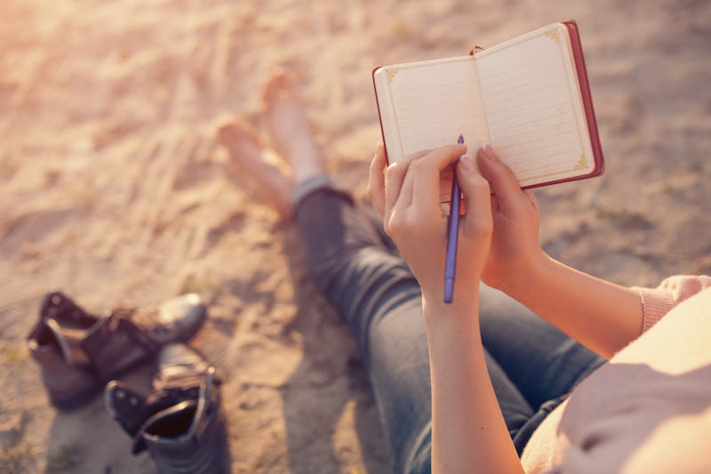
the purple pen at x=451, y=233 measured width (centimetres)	0.9
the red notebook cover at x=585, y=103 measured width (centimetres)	19.4
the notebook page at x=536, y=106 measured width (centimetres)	8.4
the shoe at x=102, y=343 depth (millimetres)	938
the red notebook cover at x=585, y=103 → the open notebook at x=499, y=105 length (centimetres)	7.5
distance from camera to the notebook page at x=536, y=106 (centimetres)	58.2
